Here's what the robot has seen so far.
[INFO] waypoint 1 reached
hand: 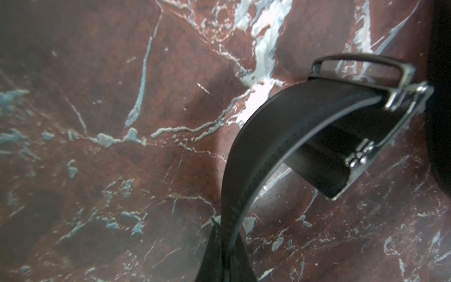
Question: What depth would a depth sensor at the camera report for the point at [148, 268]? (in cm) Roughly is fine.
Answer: Approximately 11 cm

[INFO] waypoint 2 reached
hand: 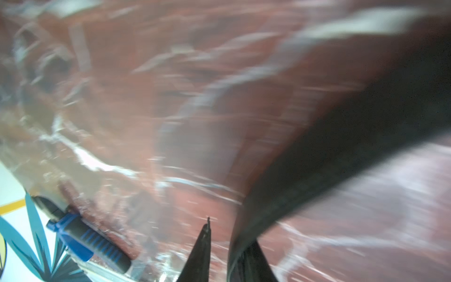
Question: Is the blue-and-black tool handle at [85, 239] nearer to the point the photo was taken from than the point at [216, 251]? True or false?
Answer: False

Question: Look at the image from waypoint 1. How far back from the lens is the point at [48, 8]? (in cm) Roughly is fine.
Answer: Approximately 7 cm

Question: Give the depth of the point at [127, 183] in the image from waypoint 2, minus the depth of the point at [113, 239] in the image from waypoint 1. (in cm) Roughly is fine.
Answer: 4 cm

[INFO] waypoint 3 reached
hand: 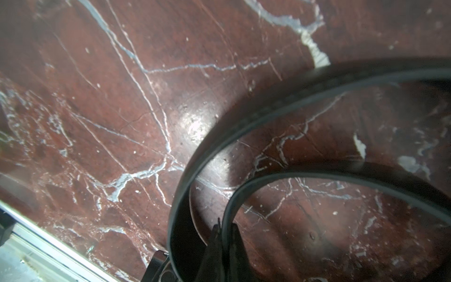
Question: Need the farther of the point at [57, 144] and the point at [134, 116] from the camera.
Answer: The point at [57, 144]

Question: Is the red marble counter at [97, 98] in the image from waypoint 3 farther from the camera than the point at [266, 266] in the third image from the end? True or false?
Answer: False

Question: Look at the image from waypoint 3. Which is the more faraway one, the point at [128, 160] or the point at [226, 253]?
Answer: The point at [128, 160]

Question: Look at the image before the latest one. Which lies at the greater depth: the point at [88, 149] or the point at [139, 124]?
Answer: The point at [88, 149]

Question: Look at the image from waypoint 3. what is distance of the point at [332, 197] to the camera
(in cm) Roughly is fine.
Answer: Approximately 10 cm

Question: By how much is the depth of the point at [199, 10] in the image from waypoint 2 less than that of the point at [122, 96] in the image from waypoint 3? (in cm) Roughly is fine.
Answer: 4 cm

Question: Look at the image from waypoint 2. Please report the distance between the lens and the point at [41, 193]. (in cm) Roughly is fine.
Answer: Approximately 25 cm

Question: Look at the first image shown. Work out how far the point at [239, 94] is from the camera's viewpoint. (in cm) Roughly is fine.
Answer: Approximately 10 cm

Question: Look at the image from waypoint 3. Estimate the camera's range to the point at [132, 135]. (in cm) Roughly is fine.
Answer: Approximately 11 cm

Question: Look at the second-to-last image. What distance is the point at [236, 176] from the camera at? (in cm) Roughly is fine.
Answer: Approximately 9 cm

